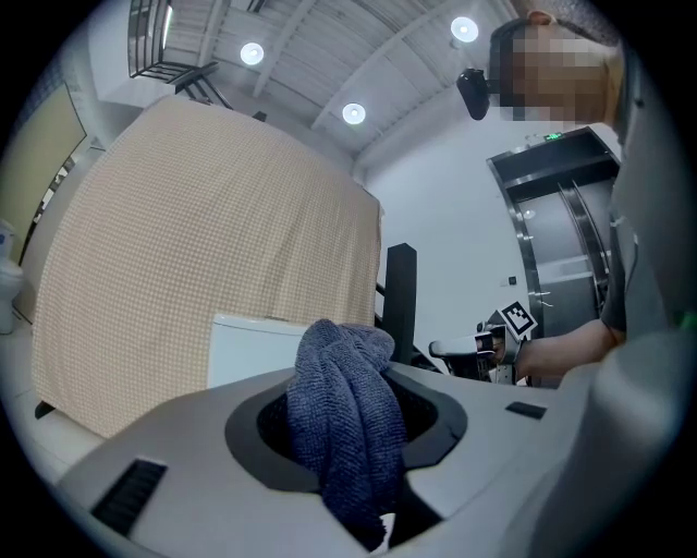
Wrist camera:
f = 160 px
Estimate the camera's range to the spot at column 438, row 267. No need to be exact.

195cm.

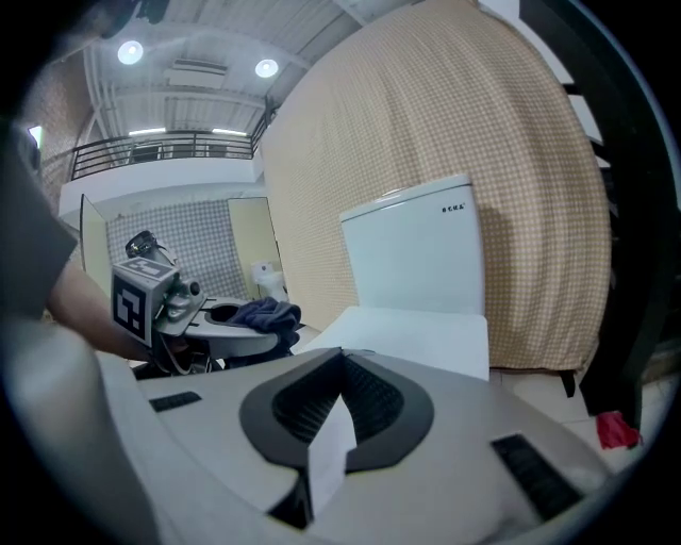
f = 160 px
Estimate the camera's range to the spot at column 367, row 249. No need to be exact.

43cm.

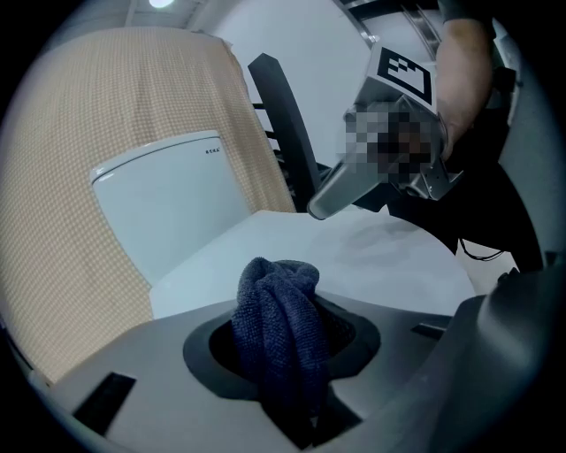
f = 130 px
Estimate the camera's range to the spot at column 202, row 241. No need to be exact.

31cm.

